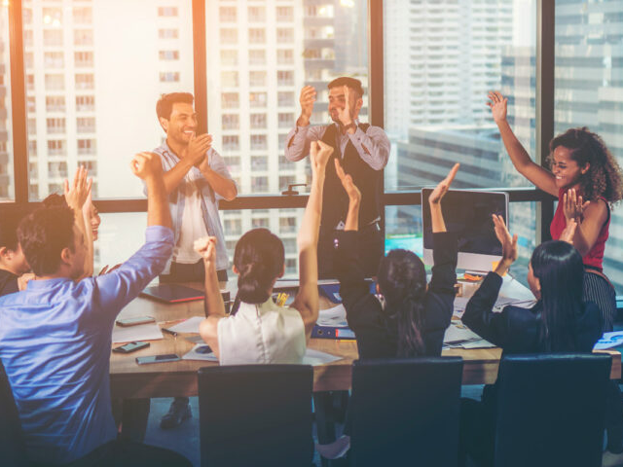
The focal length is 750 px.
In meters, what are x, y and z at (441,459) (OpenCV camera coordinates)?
(0.40, 0.69, 2.30)

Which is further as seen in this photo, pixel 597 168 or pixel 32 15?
pixel 32 15

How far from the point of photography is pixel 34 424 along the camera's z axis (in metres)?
2.25

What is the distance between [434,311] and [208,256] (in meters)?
0.77

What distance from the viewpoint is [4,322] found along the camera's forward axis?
223 centimetres

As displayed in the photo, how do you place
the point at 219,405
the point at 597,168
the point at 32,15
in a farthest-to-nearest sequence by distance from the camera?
the point at 32,15
the point at 597,168
the point at 219,405

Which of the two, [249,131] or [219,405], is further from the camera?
[249,131]

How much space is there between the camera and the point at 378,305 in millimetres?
2493

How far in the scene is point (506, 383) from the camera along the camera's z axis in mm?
2296

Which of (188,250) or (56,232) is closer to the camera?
(56,232)

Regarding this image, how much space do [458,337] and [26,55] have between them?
3787 mm

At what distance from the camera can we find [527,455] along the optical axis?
2.37m

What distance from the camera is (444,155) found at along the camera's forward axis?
554cm

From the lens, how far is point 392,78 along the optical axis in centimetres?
541

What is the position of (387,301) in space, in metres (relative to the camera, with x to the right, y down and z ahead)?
(0.25, 0.22, 2.44)

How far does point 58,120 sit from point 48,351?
3387mm

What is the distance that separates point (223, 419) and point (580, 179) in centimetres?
245

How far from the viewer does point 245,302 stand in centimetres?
238

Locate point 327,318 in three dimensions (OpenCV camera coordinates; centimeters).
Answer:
(7, 36, 315)

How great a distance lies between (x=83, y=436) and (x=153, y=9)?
3.71 m

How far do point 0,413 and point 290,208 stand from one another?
11.2 ft

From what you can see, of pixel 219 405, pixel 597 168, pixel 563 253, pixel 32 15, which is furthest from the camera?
pixel 32 15

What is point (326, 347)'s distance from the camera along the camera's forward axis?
280cm
